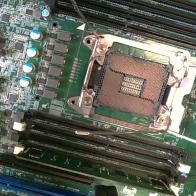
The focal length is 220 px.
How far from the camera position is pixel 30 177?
0.207 metres

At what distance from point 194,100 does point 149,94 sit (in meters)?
0.043

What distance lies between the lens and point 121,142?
0.206 metres

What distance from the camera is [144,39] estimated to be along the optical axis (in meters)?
0.200

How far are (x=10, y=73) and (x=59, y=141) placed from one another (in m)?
0.076

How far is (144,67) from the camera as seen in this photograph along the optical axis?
20.1cm

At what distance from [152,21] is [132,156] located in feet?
0.403

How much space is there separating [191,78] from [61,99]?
0.114 meters

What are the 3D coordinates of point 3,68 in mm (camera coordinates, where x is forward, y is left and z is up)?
(197, 86, 27)

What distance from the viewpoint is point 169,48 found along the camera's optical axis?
0.663 feet

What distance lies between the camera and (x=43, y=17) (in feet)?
0.638

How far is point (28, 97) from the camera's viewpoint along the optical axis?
0.200 meters

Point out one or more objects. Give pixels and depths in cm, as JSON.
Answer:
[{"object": "motherboard", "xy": [76, 70], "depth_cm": 20.0}]

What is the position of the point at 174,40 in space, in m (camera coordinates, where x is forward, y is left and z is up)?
(0.198, -0.067, 0.050)

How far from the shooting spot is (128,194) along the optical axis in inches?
8.35
